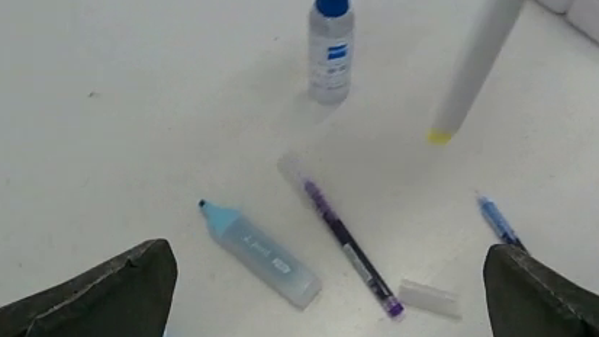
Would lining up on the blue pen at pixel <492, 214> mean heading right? yes
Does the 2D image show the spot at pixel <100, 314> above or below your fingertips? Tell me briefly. The spot at pixel <100, 314> appears below the fingertips in the 2D image.
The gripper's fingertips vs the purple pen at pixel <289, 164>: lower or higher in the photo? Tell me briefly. In the photo, the gripper's fingertips appear lower than the purple pen at pixel <289, 164>.
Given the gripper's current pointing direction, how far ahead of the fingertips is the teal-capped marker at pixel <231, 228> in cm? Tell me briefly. Estimated 14.1 centimeters.
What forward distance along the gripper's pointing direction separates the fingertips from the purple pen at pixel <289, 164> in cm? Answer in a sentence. That'd be 20.0 centimeters.
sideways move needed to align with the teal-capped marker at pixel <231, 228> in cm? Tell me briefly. 7.4 centimeters left or so.
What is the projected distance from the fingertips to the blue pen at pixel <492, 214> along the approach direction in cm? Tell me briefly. 16.5 centimeters or so.
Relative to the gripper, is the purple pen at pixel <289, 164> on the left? yes
